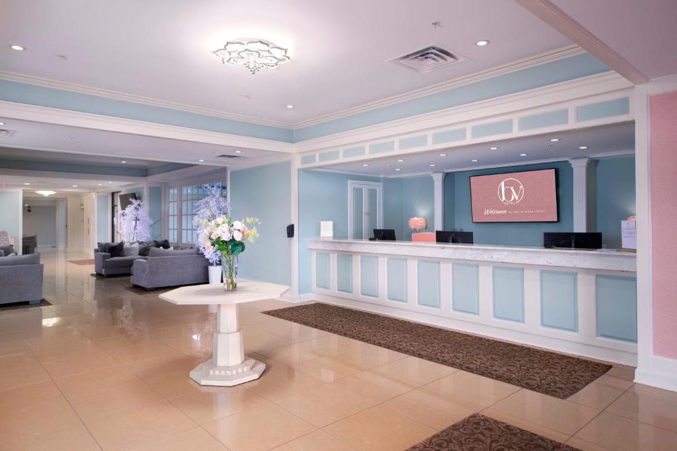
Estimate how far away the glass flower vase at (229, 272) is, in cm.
377.0
